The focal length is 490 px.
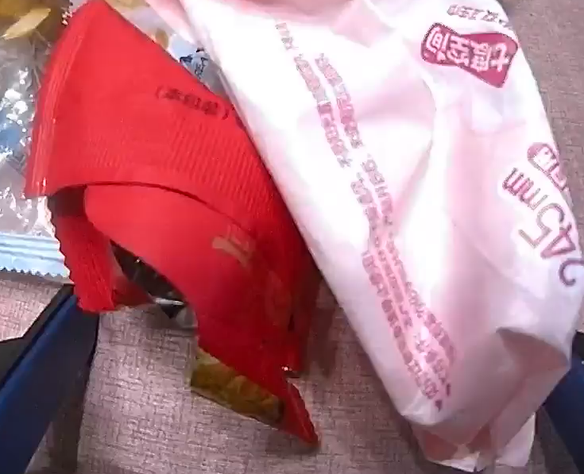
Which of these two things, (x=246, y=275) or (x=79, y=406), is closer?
(x=246, y=275)

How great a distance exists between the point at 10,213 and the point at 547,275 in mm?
137

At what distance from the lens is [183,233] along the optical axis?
0.227 feet

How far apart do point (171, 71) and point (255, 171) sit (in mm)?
24

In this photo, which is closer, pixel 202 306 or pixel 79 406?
pixel 202 306

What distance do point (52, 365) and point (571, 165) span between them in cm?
14.9

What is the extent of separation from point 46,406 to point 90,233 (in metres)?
0.039

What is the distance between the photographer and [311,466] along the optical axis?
0.100 metres

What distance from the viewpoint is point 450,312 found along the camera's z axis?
6.7 centimetres

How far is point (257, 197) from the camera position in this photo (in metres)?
0.076

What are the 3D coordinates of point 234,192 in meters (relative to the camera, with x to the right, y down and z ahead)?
(-0.009, -0.007, 0.074)

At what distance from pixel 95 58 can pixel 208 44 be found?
0.023 meters

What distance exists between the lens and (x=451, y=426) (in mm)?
70

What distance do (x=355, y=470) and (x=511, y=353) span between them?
0.053 meters

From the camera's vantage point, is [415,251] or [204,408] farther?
[204,408]

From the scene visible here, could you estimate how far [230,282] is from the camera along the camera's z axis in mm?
72

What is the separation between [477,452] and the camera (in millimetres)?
80

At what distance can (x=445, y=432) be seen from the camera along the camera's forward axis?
0.071 metres

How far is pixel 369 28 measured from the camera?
3.09 inches

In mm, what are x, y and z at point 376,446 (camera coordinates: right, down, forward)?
(18, 48, 102)

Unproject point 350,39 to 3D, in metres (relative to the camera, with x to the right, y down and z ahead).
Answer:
(0.010, -0.034, 0.079)
